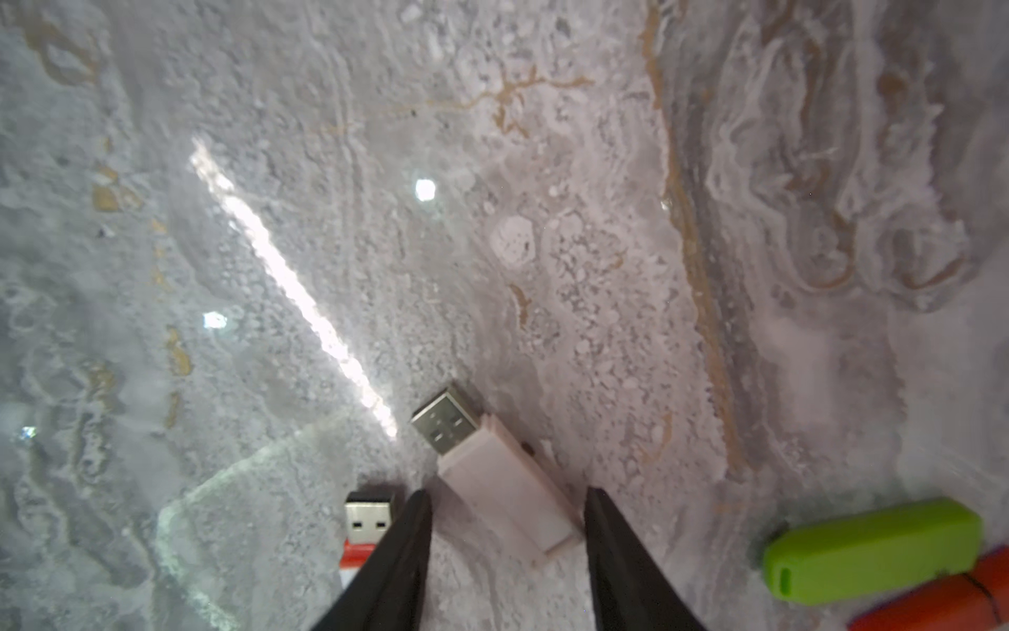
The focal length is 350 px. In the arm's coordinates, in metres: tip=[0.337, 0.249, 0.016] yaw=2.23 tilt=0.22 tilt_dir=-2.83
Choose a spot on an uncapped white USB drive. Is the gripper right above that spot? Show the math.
Uncapped white USB drive: at (492, 469)
Where the gripper would land: (507, 511)
Gap right in the image ≈ -0.004 m
Gap up in the image ≈ 0.017 m
Image right, in the arm's axes = (cos(yaw), sin(yaw)) = (cos(2.23), sin(2.23)) = (-0.612, 0.790)
Image up, in the arm's axes = (-sin(yaw), cos(yaw)) = (-0.790, -0.612)
Move = gap right * image right + gap up * image up = -0.004 * (-0.612, 0.790) + 0.017 * (-0.790, -0.612) = (-0.011, -0.014) m
New position = tip + move = (0.337, 0.249) + (-0.011, -0.014) = (0.326, 0.235) m
Length of the move = sqrt((-0.011)^2 + (-0.014)^2) = 0.018 m
Lined up (within 0.02 m)? 0.018 < 0.02, so yes
